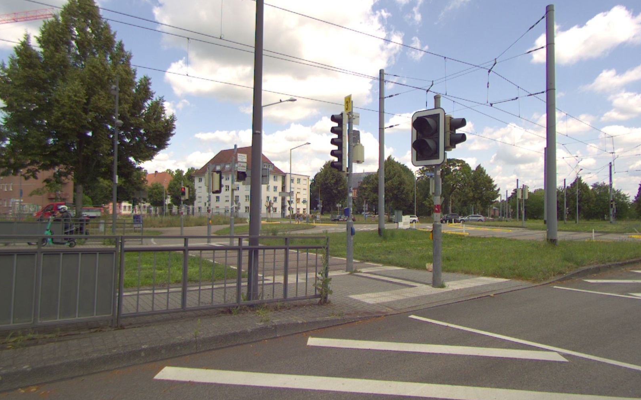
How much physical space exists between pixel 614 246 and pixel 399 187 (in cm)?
6149

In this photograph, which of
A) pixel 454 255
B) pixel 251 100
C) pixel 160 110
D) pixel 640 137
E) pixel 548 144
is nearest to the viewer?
pixel 251 100

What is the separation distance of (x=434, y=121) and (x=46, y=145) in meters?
23.9

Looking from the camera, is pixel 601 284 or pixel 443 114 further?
pixel 601 284

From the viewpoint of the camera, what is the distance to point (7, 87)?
21172 millimetres

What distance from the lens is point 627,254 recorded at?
433 inches

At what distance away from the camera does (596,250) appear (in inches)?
439

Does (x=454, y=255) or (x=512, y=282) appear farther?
(x=454, y=255)

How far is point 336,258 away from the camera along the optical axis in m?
11.3

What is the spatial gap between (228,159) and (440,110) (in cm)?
991

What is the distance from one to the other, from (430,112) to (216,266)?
18.5 ft

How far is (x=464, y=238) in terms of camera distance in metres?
18.3

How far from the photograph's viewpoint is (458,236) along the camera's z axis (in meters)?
19.3

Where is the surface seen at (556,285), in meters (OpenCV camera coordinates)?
(4.40, 1.53, 7.57)

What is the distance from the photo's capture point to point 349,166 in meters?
9.48

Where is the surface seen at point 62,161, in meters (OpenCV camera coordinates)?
(-15.61, -2.25, 23.02)

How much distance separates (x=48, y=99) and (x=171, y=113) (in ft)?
22.6

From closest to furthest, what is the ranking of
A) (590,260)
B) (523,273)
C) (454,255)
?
1. (523,273)
2. (590,260)
3. (454,255)

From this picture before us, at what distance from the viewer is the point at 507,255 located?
10.2 meters

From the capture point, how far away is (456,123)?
24.2 ft

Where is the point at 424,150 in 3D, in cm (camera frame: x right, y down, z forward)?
(190, -86, 733)

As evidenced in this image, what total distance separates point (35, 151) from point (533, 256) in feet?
85.9
